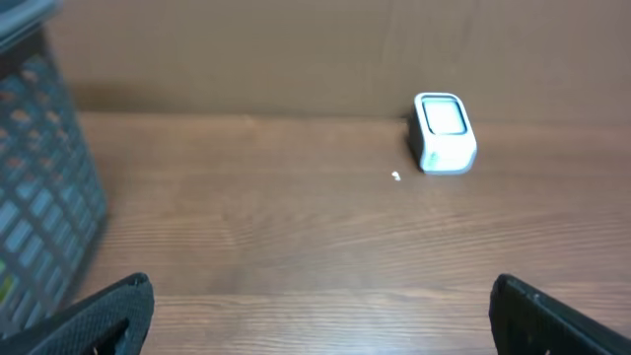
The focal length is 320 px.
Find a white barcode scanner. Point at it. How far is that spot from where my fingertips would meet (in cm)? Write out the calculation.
Where the fingertips would meet: pixel (314, 291), depth ≈ 9.5 cm
White barcode scanner: pixel (444, 146), depth ≈ 51.4 cm
Ahead = object depth − fingertip depth = 51.4 − 9.5 = 41.9 cm
Right of the fingertips ≈ 20.4 cm
Down from the fingertips ≈ -8.5 cm
Straight-line distance = √(ahead² + right² + down²) = √(41.9² + 20.4² + (-8.5)²) = 47.4 cm
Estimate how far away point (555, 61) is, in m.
0.58
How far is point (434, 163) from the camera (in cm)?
53.6
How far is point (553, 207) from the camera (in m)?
0.52
